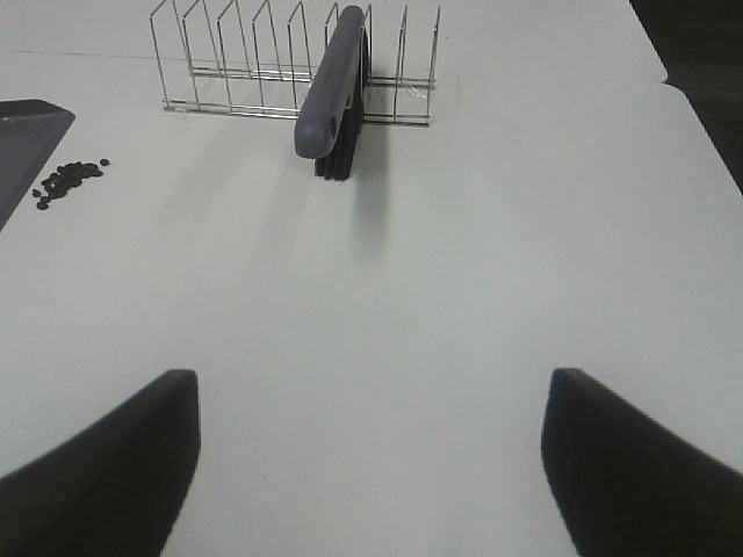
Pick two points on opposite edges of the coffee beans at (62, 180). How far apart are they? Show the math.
True size ≈ 6.5 cm
Endpoints: (35, 197), (94, 162)
Size in pixels = √((94 - 35)² + (197 - 162)²) = 69 px
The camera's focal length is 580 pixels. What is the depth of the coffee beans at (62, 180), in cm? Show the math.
Depth = focal length · true size / size in pixels = 580 · 6.5 / 69 = 54.6 cm
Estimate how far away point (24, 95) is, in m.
0.68
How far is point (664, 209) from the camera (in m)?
0.55
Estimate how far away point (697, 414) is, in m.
0.40
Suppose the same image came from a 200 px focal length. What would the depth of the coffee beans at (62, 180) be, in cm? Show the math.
Depth = focal length · true size / size in pixels = 200 · 6.5 / 69 = 18.8 cm
